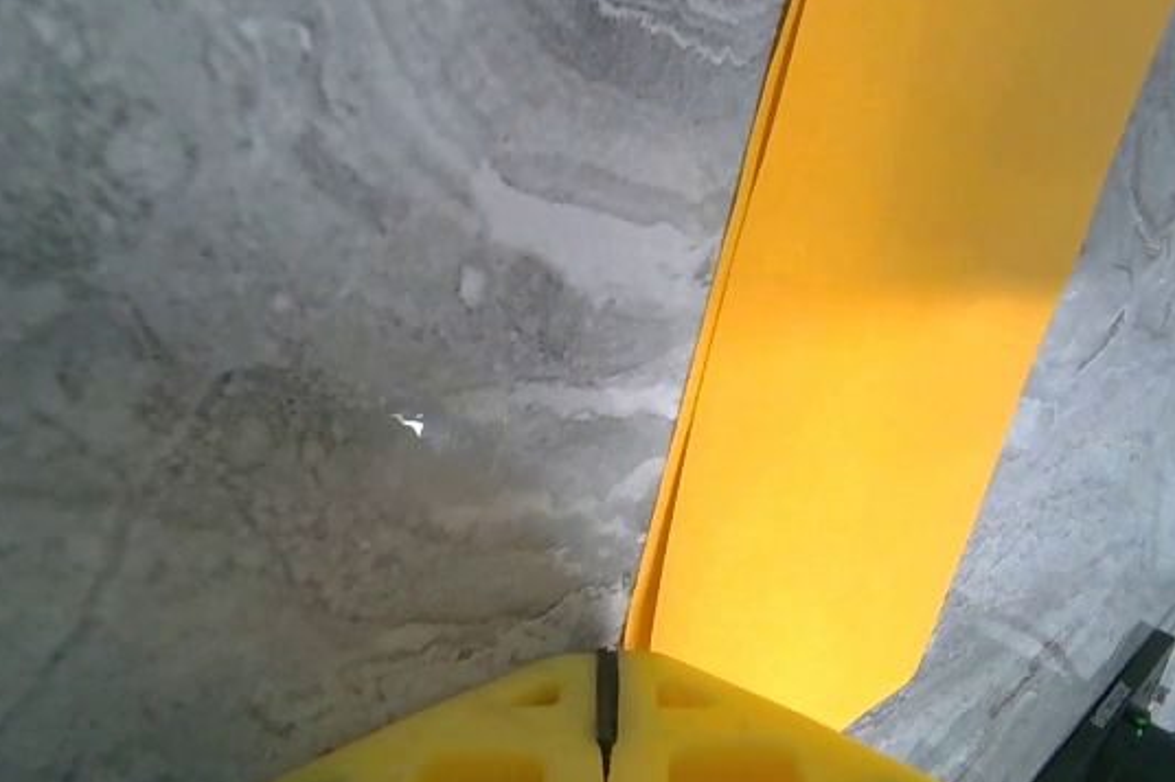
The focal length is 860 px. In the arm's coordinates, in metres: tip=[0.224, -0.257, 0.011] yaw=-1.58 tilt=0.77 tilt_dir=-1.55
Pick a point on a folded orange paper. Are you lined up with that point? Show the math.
Folded orange paper: pixel (910, 290)
Where the gripper would land, going straight down: (590, 693)
Gap right in the image: about 0.057 m
Gap up in the image: about 0.034 m
Image right, in the arm's axes = (cos(yaw), sin(yaw)) = (cos(-1.58), sin(-1.58)) = (-0.009, -1.000)
Image up, in the arm's axes = (-sin(yaw), cos(yaw)) = (1.000, -0.009)
Move = gap right * image right + gap up * image up = 0.057 * (-0.009, -1.000) + 0.034 * (1.000, -0.009) = (0.033, -0.057) m
Goal = tip + move = (0.224, -0.257) + (0.033, -0.057) = (0.257, -0.314) m
Distance to move = sqrt(0.033^2 + (-0.057)^2) = 0.066 m
Lined up (within 0.02 m)? 0.066 >= 0.02, so no
